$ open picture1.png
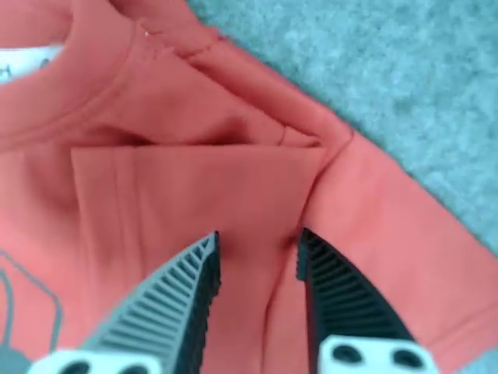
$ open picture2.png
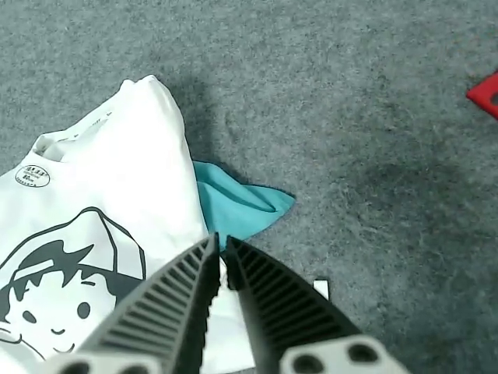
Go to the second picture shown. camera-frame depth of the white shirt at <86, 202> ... 283 millimeters
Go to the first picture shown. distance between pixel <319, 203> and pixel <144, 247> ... 70 millimeters
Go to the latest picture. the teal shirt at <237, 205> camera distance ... 288 millimeters
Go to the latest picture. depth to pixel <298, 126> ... 304 millimeters
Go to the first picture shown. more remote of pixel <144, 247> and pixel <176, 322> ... pixel <144, 247>
